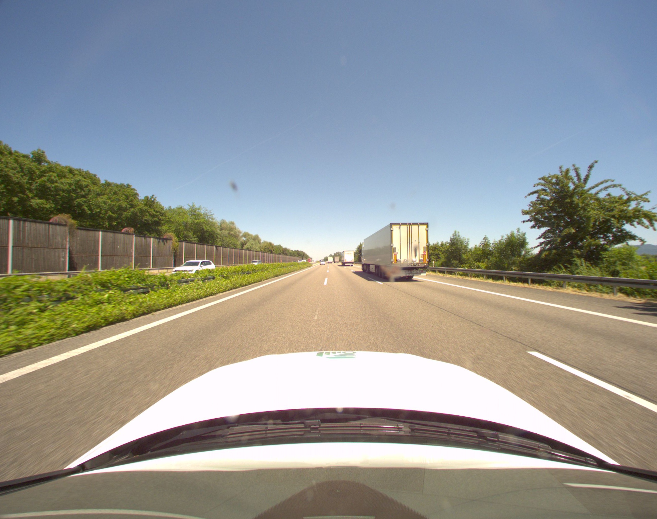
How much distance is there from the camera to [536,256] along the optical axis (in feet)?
54.2

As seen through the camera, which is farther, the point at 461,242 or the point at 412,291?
the point at 461,242

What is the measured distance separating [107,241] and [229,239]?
46.4 metres

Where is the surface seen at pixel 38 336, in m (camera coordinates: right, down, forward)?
(-5.69, 1.49, 4.75)

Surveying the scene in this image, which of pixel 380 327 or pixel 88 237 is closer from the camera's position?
pixel 380 327

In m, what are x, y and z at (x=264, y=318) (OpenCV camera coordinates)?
(-1.85, 1.60, 6.60)

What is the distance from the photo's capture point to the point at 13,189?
21263 millimetres

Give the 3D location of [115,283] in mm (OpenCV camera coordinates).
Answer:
(-6893, 806, 7804)

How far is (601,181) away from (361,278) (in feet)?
51.4

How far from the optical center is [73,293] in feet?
21.4

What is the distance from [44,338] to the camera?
4869mm

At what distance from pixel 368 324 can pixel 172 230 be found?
50431mm

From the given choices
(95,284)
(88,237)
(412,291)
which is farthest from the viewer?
(88,237)

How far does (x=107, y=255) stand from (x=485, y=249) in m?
41.4

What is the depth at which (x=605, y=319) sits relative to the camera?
5912 millimetres

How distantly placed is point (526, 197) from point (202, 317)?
19.2m

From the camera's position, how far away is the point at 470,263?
23107mm

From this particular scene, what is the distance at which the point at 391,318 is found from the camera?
6.38 meters

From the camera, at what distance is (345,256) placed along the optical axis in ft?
207

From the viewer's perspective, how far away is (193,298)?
9.97 meters

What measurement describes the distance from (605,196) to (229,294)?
21790 millimetres

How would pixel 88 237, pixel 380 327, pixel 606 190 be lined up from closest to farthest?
pixel 380 327, pixel 606 190, pixel 88 237

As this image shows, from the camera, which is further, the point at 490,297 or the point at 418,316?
the point at 490,297
